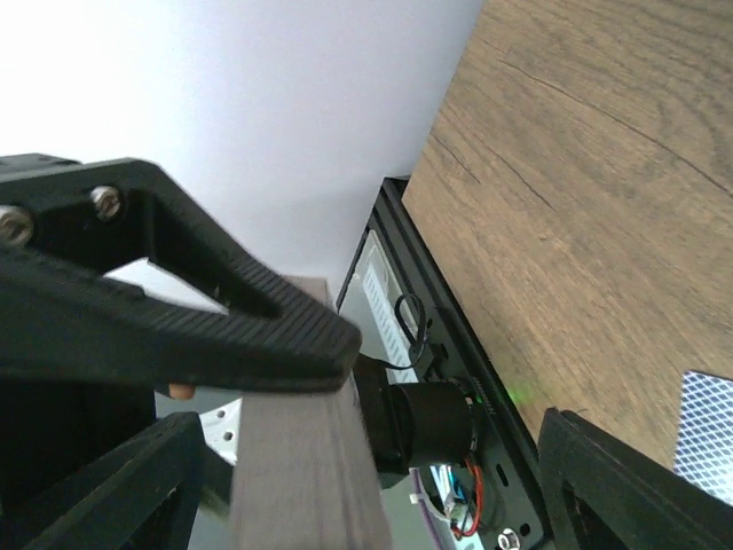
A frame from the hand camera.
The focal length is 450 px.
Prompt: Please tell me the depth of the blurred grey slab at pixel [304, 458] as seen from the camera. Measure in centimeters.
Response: approx. 6.0 cm

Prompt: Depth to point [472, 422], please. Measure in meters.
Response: approx. 0.331 m

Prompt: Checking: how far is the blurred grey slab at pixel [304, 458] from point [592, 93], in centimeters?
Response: approx. 29.1 cm

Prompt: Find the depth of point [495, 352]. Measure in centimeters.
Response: approx. 34.0 cm

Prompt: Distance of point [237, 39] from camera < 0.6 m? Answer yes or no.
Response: yes

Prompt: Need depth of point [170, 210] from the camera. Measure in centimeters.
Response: approx. 10.1 cm

